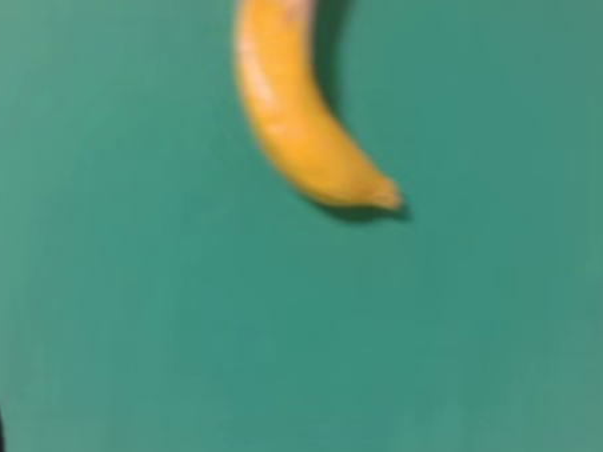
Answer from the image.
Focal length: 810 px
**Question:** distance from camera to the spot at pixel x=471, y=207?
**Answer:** 36 centimetres

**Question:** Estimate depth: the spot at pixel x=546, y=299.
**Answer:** 35 centimetres

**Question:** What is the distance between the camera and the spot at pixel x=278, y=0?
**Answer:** 35 centimetres

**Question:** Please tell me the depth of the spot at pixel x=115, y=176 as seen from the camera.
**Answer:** 36 centimetres

